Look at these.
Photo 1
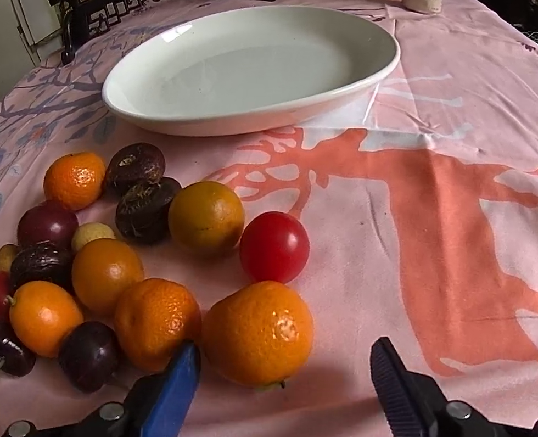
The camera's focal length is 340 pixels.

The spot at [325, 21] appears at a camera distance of 31.8 cm.
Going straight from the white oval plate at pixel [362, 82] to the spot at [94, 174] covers 17.7 cm.
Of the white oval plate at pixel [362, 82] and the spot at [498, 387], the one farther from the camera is the white oval plate at pixel [362, 82].
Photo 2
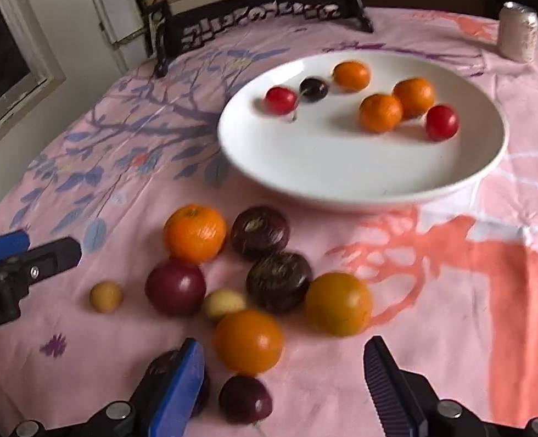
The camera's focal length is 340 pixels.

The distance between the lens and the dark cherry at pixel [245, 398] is 14.4 cm.
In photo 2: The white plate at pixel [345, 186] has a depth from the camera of 24.9 cm.
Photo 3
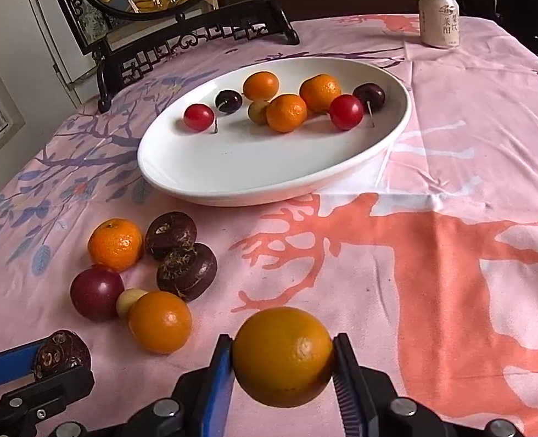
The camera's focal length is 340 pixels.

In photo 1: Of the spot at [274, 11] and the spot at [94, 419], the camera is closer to the spot at [94, 419].
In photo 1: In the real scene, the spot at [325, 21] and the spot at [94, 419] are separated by 37.9 cm, point to point.
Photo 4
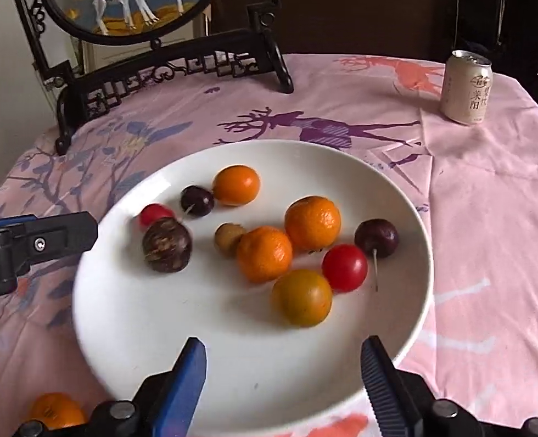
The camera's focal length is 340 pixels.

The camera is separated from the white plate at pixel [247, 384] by 18.2 cm.
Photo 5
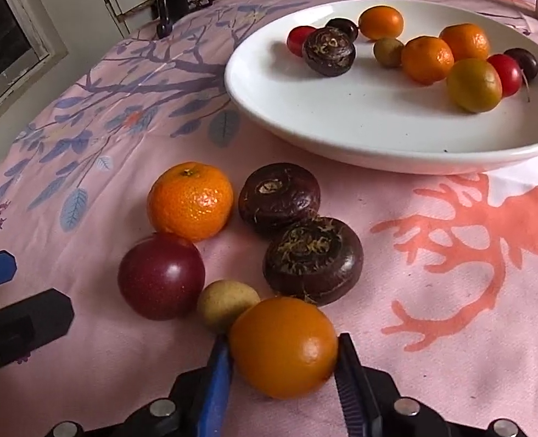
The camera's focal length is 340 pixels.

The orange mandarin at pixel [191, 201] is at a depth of 15.5 cm.
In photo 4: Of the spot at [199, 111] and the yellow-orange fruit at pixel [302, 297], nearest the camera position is the yellow-orange fruit at pixel [302, 297].
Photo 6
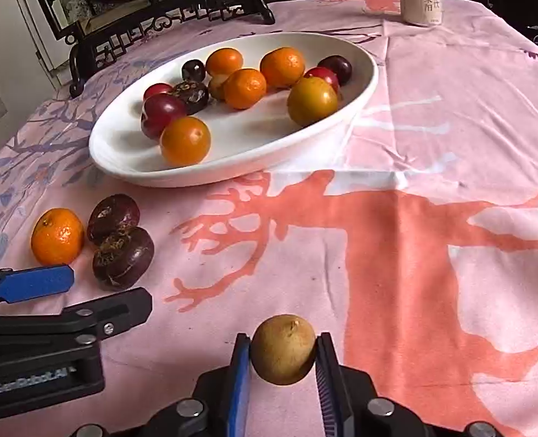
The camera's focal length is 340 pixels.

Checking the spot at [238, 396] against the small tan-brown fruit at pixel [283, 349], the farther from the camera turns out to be the small tan-brown fruit at pixel [283, 349].
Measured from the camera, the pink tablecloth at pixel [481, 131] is 21.2 cm away.
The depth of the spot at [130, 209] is 21.3 cm.
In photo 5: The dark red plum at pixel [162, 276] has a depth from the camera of 13.1 cm.
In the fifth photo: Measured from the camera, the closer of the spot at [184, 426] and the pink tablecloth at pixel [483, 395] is the spot at [184, 426].
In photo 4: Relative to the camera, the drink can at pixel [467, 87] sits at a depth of 34.0 cm.
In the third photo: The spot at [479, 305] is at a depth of 15.4 cm.
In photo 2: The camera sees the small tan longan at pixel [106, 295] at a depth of 21.6 cm.
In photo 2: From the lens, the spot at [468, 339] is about 15.7 cm away.
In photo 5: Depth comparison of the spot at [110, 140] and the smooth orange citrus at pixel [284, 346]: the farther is the spot at [110, 140].
